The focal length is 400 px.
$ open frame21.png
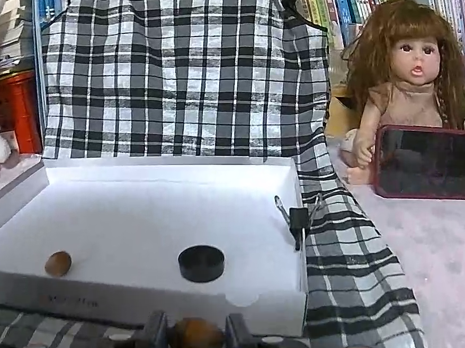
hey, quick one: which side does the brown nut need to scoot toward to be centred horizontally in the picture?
right
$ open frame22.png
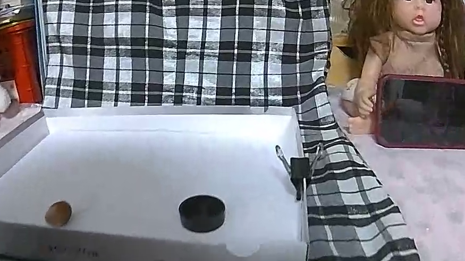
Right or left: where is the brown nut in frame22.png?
left
